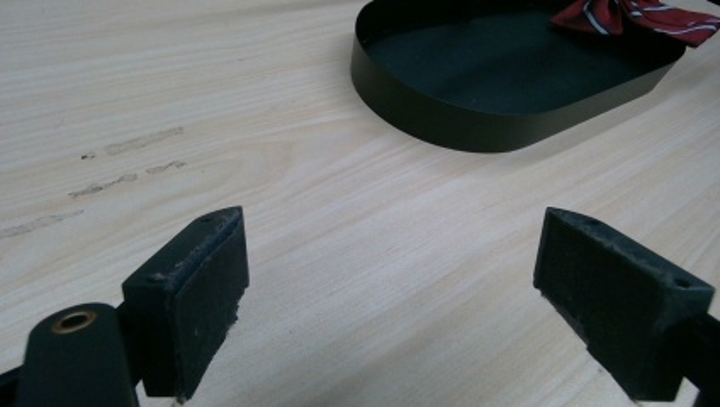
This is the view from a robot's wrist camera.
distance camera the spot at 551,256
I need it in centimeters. ~9.2 centimeters.
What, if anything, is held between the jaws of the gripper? Nothing.
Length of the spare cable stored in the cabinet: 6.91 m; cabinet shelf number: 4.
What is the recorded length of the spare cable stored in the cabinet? The recorded length of the spare cable is 6.91 m.
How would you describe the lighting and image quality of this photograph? The lighting is somewhat dim and the image appears slightly soft and grainy.
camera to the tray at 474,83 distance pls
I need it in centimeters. ~27.3 centimeters.
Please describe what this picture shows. The picture shows two dark gripper jaws, spread apart, above a pale wood-grain surface, with a dark, rounded tray and a dark red striped fabric item near the top.
